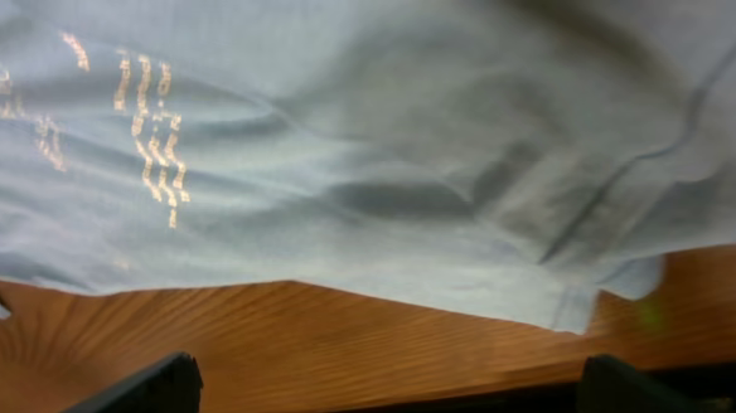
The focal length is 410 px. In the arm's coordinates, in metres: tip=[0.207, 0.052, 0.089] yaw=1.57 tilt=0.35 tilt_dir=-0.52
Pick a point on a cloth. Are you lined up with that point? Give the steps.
Cloth: pixel (459, 156)
Where the gripper would land: (432, 155)
Offset right in the picture ≈ 0.011 m
Offset up in the picture ≈ 0.001 m
Picture right, in the arm's axes = (cos(yaw), sin(yaw)) = (cos(1.57), sin(1.57)) = (0.001, 1.000)
Picture up, in the arm's axes = (-sin(yaw), cos(yaw)) = (-1.000, 0.001)
Move = offset right × picture right + offset up × picture up = 0.011 × (0.001, 1.000) + 0.001 × (-1.000, 0.001) = (-0.001, 0.011) m
New position = tip + move = (0.207, 0.052) + (-0.001, 0.011) = (0.206, 0.063) m
Length of the move = √((-0.001)² + 0.011²) = 0.011 m
Lined up (within 0.02 m)? 0.011 < 0.02, so yes
